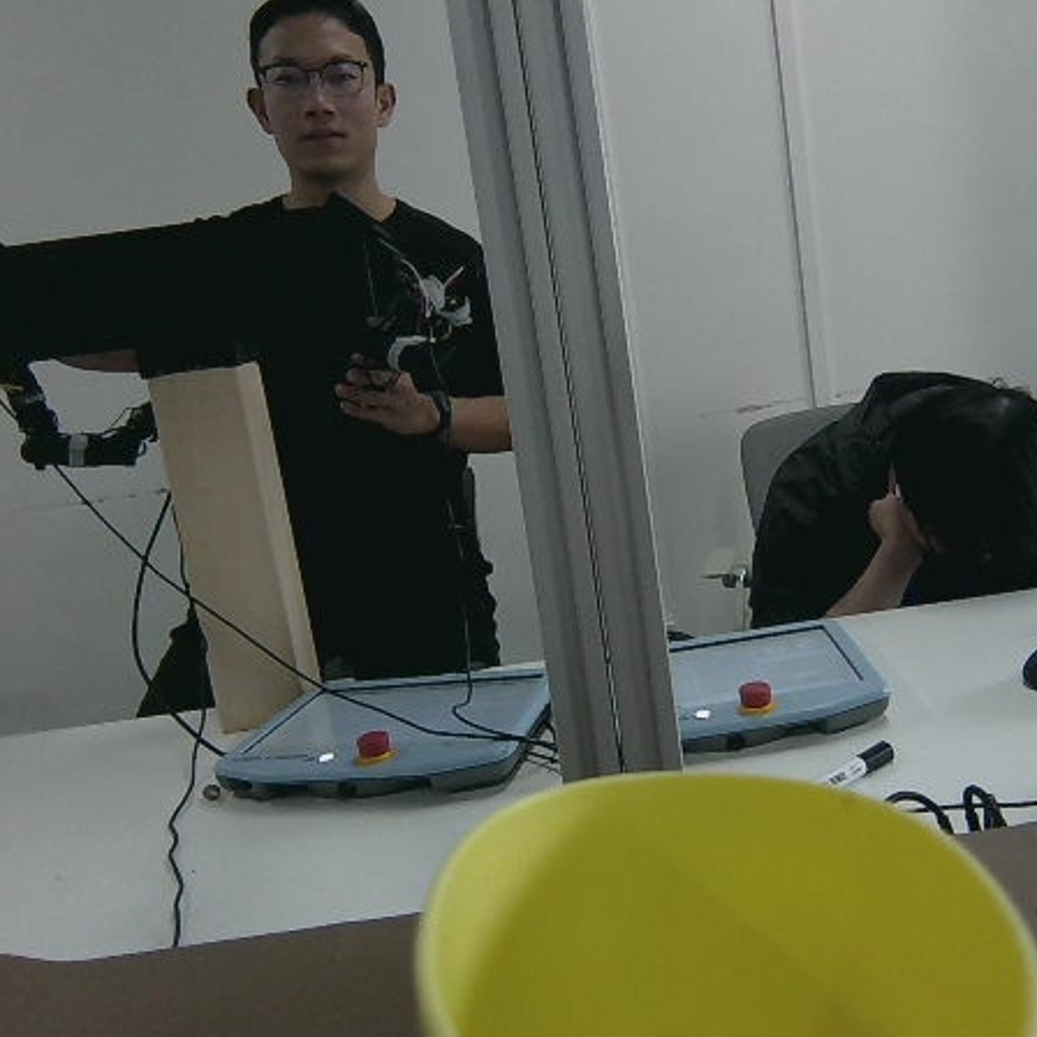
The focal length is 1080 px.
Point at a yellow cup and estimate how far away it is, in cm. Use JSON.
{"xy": [626, 903], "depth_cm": 15.7}
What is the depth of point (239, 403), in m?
1.13
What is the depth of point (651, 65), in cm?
231.0
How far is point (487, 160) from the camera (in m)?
0.49
